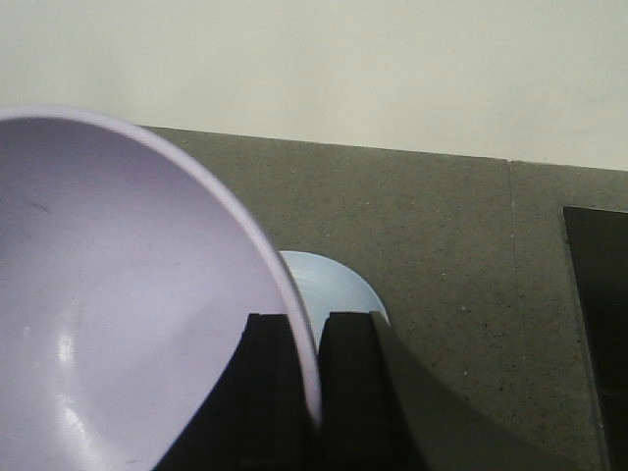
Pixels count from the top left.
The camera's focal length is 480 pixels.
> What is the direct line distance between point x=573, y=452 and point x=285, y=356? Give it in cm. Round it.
40
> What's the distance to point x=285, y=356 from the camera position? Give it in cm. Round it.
10
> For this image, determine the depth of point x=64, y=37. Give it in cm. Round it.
77
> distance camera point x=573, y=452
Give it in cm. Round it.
39
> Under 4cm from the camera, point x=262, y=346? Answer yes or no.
no
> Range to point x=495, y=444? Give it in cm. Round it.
7
